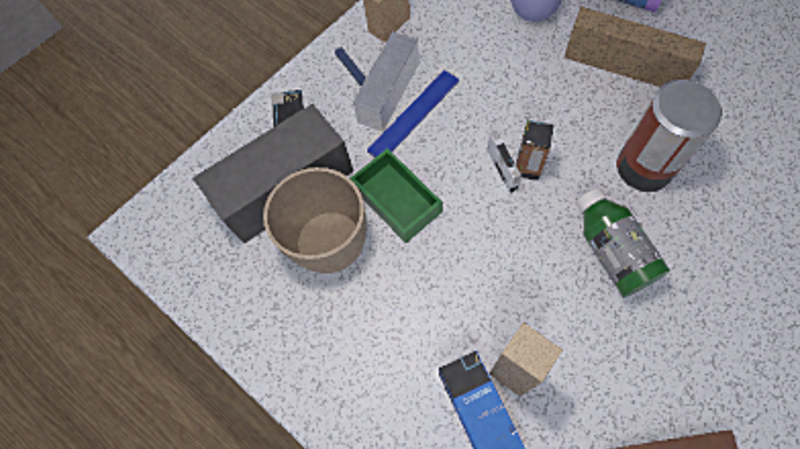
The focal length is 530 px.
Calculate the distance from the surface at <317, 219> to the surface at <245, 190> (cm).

9 centimetres

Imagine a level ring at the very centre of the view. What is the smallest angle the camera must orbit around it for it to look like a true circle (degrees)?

24°

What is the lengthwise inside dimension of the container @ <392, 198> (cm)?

8 centimetres

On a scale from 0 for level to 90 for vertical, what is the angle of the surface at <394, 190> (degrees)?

1°

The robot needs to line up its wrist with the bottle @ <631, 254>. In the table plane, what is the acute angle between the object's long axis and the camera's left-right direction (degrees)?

65°

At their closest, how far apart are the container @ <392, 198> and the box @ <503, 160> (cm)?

8 centimetres

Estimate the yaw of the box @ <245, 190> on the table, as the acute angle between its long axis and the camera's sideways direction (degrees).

36°

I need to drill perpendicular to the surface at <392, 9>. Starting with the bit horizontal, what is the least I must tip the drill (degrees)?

0°

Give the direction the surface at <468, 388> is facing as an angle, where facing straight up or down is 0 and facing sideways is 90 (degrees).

0°

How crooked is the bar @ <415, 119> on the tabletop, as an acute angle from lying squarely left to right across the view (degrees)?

50°

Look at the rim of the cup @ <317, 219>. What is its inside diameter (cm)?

9 centimetres

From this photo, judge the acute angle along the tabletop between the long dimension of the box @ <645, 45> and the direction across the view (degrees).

23°

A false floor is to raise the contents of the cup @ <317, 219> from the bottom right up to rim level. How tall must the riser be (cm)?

8 centimetres

